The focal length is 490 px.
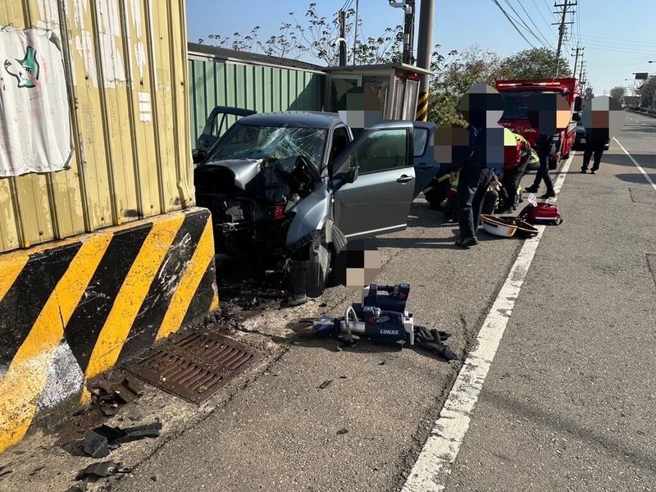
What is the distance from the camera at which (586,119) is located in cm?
1314

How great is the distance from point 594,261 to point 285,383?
4856mm

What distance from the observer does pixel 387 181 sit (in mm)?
6047

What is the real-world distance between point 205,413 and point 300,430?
0.62m

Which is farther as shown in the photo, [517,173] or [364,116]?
[517,173]

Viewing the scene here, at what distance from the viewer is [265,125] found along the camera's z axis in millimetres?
5934

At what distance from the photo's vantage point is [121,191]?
3406 millimetres

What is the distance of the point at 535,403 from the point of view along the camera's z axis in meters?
3.33

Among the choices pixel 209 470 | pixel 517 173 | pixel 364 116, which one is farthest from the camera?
pixel 517 173

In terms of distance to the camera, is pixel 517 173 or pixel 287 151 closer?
pixel 287 151

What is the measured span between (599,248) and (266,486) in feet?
20.7

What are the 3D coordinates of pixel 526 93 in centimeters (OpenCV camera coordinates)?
(576, -442, 1437)

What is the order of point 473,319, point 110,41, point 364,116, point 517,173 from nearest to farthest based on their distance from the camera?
point 110,41 → point 473,319 → point 364,116 → point 517,173

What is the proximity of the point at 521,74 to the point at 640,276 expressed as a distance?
3823cm

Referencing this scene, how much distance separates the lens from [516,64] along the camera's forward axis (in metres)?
40.6

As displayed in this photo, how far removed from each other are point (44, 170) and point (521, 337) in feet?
12.5

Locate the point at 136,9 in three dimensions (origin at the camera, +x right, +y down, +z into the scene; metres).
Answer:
(-1.29, -1.59, 3.32)

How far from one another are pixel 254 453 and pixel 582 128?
22.5 metres

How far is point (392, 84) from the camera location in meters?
11.2

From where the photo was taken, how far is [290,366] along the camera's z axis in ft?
12.1

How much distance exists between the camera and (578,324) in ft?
15.0

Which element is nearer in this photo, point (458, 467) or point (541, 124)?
point (458, 467)

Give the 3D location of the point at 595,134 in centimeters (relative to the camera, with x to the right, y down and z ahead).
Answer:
(735, -305, 1357)
